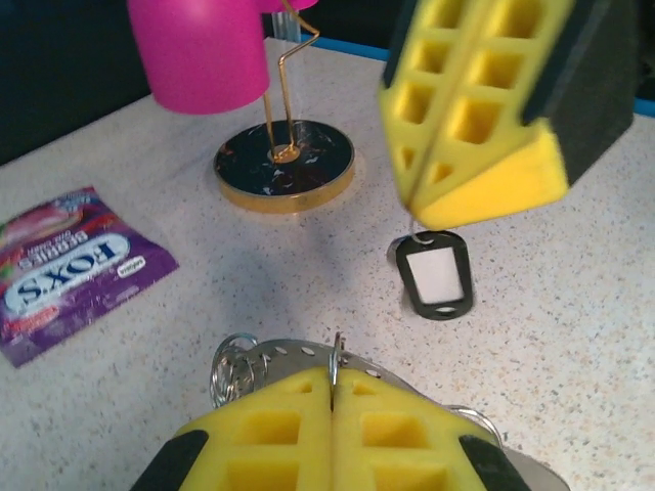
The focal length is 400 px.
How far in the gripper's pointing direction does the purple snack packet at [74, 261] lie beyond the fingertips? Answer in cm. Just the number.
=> 21
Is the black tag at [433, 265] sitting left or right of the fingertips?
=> right
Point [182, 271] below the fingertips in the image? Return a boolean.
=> false
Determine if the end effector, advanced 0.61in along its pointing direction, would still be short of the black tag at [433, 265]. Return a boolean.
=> true
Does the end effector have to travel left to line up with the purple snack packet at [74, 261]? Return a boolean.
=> true
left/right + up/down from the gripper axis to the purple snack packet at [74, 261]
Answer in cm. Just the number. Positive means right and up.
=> (-21, -9)
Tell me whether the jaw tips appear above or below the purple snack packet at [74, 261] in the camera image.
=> below
